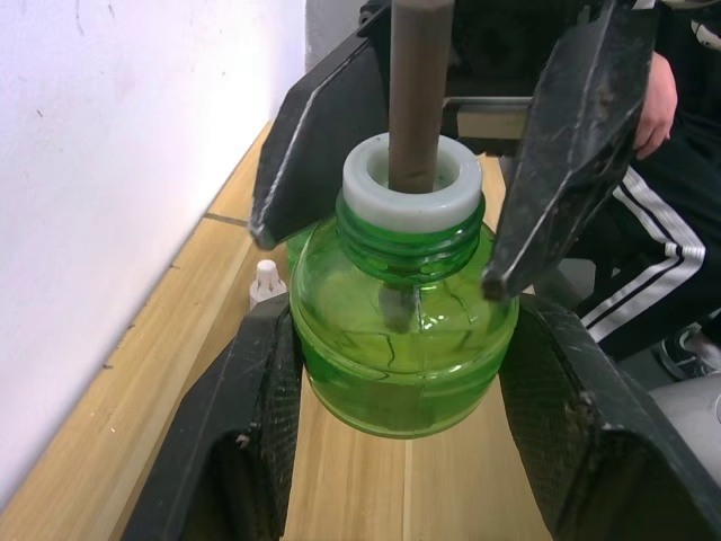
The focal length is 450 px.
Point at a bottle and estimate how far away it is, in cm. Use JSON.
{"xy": [403, 340], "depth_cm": 7.0}
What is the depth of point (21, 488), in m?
0.226
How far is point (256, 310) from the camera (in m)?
0.080
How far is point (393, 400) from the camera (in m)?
0.075
